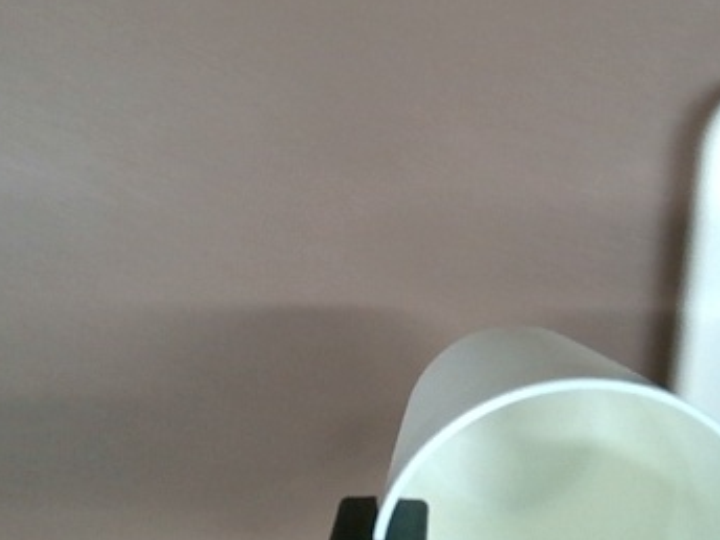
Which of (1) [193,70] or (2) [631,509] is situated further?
(1) [193,70]

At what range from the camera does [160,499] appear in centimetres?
28.7

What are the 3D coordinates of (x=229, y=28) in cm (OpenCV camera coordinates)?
(-4.3, -8.1, 27.6)

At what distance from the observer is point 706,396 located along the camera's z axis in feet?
0.921

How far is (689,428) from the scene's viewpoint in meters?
0.162

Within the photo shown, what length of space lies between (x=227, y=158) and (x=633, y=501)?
16.9 cm

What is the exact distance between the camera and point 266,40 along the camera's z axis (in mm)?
277

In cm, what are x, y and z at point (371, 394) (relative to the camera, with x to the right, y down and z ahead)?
(0.4, 4.4, 28.6)

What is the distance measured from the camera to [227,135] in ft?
0.914

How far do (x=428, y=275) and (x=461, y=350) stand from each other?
6.7 cm

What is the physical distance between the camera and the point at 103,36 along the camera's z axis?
10.87 inches

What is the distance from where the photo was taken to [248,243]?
28.1 centimetres

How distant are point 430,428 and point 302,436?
0.464 feet

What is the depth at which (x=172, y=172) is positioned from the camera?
0.279 m

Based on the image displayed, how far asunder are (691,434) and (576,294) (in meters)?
0.123

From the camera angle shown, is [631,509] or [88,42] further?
[88,42]

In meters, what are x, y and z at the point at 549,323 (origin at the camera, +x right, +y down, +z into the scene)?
(0.068, 0.019, 0.285)

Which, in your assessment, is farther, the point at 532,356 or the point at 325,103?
the point at 325,103

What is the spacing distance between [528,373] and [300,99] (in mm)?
153

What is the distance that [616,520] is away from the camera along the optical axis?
194 millimetres

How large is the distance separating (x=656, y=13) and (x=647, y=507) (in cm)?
17.6
